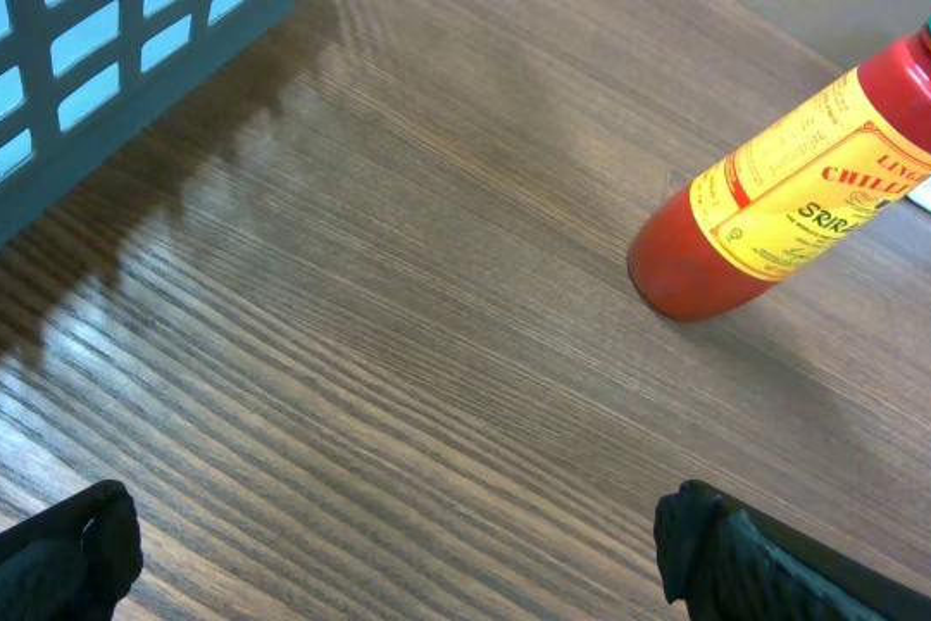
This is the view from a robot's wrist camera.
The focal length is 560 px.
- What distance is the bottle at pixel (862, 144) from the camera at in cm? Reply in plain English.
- The bottle sits about 19 centimetres away.
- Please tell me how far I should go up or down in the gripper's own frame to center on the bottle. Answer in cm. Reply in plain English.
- A correction of 4 centimetres up.
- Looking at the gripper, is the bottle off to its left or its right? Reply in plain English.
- Right, no doubt.
